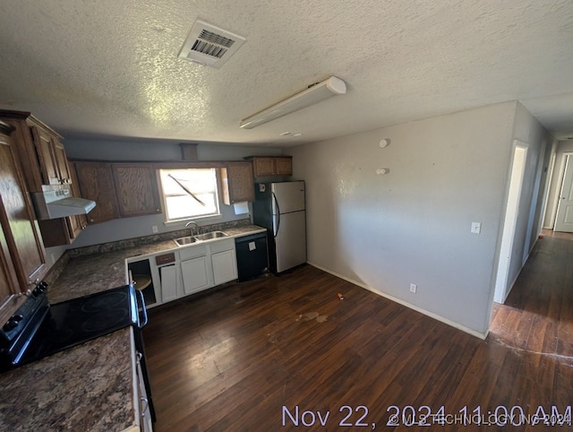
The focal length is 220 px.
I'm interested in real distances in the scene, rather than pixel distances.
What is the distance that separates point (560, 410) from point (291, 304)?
2473 millimetres

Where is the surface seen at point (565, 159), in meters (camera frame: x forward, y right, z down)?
(5.44, 6.96, -1.40)

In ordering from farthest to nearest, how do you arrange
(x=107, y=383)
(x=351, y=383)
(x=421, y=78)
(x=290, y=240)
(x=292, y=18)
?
(x=290, y=240)
(x=351, y=383)
(x=421, y=78)
(x=107, y=383)
(x=292, y=18)

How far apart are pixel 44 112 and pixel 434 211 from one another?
3.79 metres

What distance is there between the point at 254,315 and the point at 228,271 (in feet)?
3.26

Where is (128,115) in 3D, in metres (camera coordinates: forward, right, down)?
(1.87, -1.36, -0.86)

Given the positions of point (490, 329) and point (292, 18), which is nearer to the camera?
point (292, 18)

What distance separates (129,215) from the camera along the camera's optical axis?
3029 mm

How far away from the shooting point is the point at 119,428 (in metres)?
0.82

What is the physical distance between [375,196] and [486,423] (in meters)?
2.35

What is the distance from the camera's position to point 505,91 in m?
1.67

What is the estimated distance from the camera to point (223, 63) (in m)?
1.09

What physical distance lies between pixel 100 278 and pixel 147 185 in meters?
1.41

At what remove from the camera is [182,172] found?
362cm

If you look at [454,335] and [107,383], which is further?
[454,335]

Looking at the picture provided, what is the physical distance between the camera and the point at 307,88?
1.45 m

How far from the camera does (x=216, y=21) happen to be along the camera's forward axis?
80cm

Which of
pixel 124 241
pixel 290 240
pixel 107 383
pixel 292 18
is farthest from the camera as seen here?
pixel 290 240

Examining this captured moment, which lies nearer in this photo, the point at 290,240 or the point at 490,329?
the point at 490,329

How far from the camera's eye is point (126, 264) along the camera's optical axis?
103 inches

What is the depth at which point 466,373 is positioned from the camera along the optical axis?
1.96 metres

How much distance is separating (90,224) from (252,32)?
2990 millimetres

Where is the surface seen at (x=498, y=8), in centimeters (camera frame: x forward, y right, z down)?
(79, 77, -75)
